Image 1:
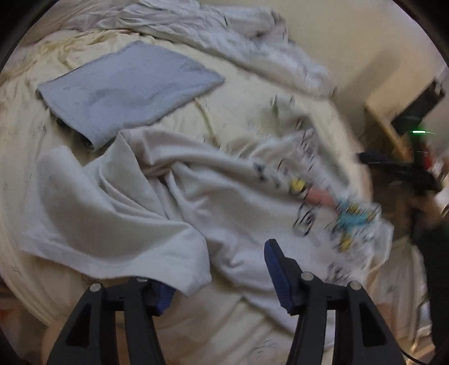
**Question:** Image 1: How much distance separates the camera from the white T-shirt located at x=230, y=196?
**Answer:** Estimated at 16.5cm.

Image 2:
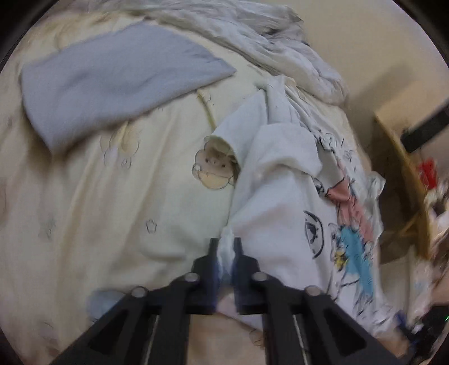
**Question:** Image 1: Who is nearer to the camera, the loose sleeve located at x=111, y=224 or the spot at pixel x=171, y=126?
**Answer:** The closer one is the loose sleeve located at x=111, y=224.

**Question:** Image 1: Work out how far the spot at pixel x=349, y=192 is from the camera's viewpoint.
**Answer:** Approximately 35.9cm.

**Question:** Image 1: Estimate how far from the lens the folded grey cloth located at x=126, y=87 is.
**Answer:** Around 22.7cm.

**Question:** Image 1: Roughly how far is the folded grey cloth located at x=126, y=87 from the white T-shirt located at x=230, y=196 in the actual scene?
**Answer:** Estimated: 27.5cm.

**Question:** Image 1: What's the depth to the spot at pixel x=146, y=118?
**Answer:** It's about 21.6cm away.

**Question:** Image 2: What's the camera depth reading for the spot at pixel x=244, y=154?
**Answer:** Close to 17.6cm.

